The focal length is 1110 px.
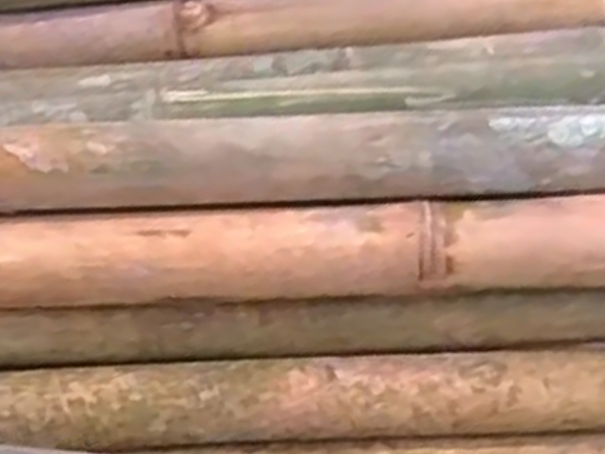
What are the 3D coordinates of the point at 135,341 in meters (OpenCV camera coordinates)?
(-0.117, 0.080, 0.771)

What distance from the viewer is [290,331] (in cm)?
76.3

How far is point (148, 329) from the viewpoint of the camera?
767 millimetres

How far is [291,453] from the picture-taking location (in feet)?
2.528

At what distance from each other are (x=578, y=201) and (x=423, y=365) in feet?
0.494

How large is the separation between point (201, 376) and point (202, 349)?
2.5 centimetres

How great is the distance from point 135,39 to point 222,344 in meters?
0.277

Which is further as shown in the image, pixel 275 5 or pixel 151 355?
pixel 275 5

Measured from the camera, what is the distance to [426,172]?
0.722 m

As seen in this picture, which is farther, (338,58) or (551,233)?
(338,58)

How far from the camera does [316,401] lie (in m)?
0.746

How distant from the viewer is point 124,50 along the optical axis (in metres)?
0.895

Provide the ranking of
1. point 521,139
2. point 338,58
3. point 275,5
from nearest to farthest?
point 521,139 < point 338,58 < point 275,5

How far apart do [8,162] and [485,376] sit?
345 mm

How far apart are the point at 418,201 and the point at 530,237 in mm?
74

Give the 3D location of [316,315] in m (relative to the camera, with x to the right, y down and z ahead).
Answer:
(0.009, 0.061, 0.760)

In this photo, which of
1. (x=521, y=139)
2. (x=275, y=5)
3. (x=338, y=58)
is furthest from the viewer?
(x=275, y=5)

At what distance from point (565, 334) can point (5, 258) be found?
14.96 inches

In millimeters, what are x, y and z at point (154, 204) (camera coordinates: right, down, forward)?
(-96, -15, 721)

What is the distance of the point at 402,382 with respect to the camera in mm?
753

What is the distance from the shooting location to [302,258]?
28.31 inches

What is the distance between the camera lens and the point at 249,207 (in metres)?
0.725
